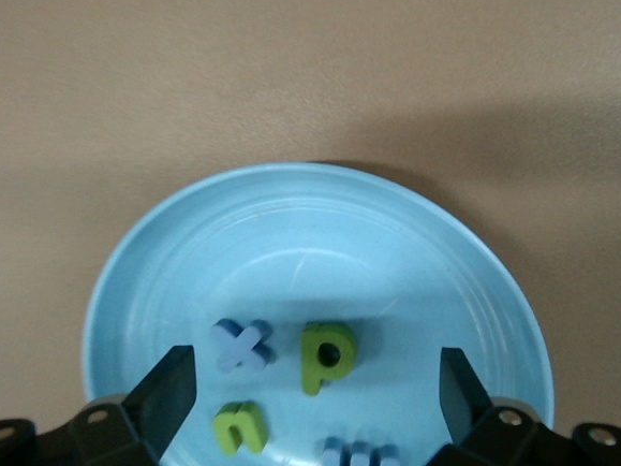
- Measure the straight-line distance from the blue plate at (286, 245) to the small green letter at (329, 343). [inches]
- 1.9 inches
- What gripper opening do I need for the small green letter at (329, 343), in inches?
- 0.9 inches
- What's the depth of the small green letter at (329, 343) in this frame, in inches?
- 7.3 inches
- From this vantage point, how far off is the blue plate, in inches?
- 7.3 inches
